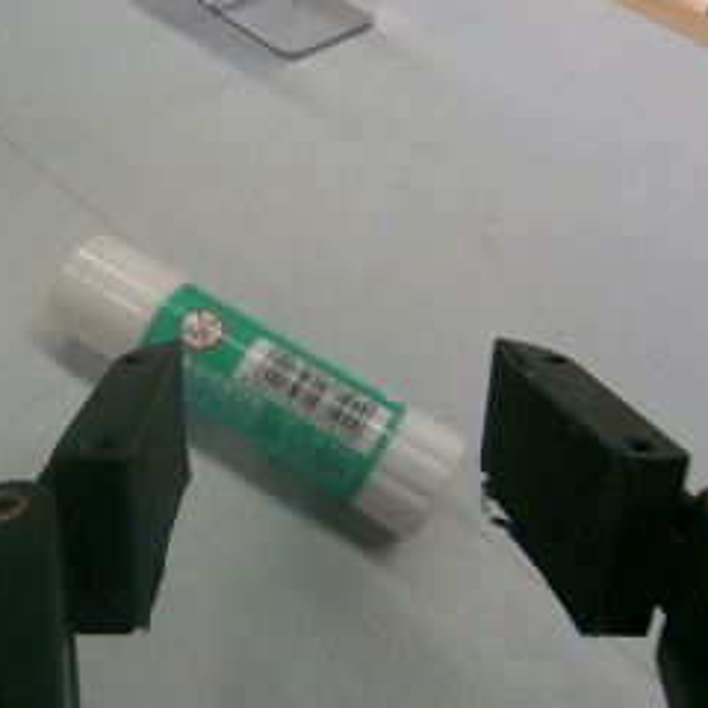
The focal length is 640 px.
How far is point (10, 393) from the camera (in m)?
0.152
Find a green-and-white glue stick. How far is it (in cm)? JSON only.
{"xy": [258, 387], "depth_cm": 13.5}
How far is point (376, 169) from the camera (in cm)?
22.1
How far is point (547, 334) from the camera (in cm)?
18.8
